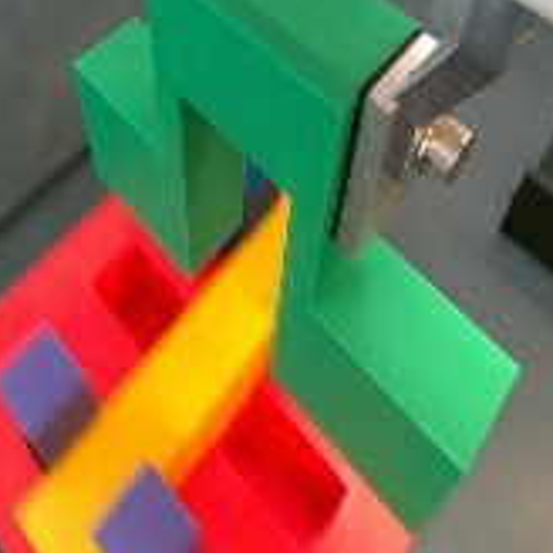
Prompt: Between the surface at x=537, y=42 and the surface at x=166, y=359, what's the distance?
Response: 44.2 centimeters

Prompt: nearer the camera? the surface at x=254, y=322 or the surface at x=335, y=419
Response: the surface at x=335, y=419

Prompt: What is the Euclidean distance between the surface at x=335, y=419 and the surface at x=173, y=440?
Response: 9.5 centimeters

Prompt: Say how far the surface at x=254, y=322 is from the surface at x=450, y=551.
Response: 15.2 centimeters

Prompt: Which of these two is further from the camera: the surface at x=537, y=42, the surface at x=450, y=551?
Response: the surface at x=537, y=42

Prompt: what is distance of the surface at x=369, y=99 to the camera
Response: 11.0 centimeters

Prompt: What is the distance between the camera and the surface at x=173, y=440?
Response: 24.3 centimeters

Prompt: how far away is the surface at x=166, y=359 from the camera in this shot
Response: 26.0 centimeters

